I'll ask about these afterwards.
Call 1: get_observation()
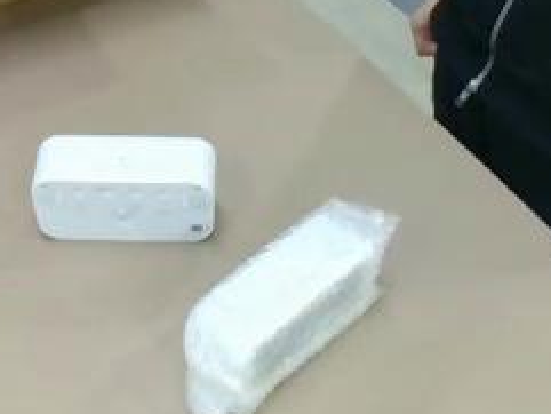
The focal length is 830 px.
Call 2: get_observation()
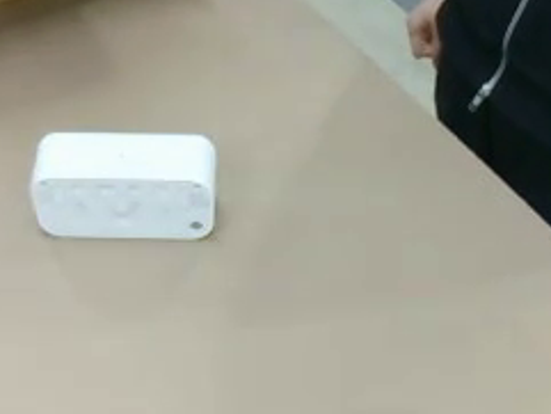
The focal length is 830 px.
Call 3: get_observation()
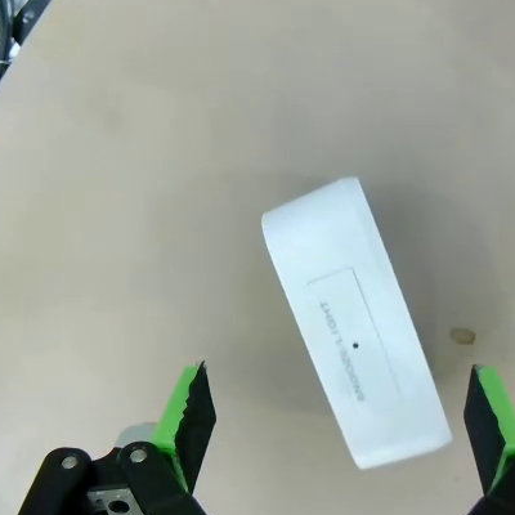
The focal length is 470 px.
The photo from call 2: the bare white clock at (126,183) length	13.7cm
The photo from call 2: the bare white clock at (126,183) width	8.0cm
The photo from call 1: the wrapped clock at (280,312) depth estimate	51.2cm
